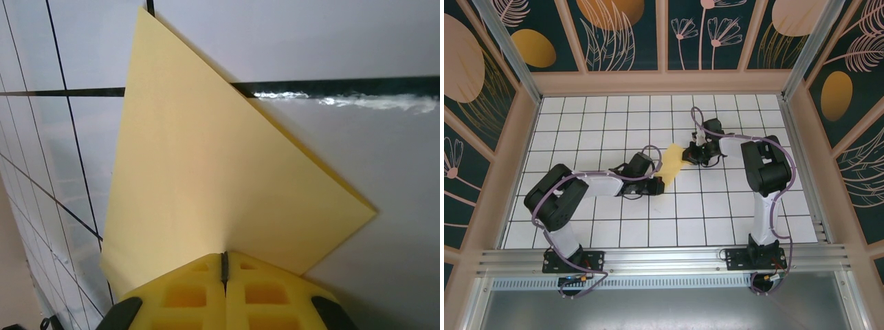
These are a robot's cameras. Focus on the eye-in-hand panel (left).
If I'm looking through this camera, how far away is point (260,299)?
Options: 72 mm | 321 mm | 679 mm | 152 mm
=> 72 mm
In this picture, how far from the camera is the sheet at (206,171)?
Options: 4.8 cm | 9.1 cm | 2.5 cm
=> 9.1 cm
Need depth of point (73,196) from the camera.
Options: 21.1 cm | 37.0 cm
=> 21.1 cm
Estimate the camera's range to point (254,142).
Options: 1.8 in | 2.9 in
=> 2.9 in
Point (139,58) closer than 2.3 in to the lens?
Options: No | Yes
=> No
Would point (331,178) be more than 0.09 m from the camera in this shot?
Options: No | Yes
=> No
